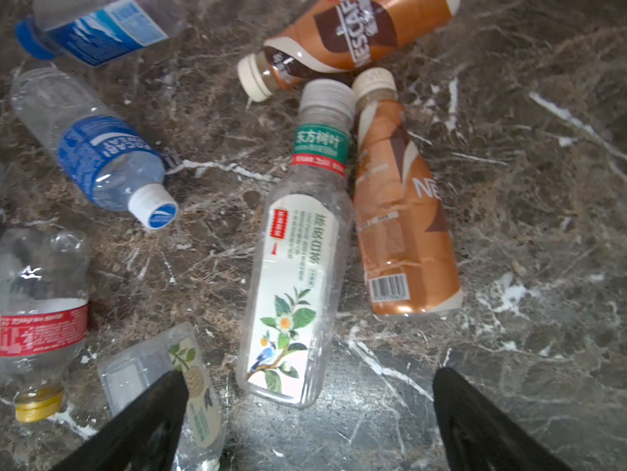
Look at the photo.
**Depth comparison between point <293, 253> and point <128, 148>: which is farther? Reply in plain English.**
Of point <293, 253> and point <128, 148>, the more remote from the camera is point <128, 148>.

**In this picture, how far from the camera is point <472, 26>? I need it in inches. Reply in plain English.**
The camera sees point <472, 26> at a depth of 8.2 in.

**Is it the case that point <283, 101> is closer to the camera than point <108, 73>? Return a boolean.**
True

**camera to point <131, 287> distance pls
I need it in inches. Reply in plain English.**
The distance from the camera to point <131, 287> is 10.3 in.

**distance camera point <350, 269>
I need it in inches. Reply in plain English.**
The distance from the camera to point <350, 269> is 8.7 in.

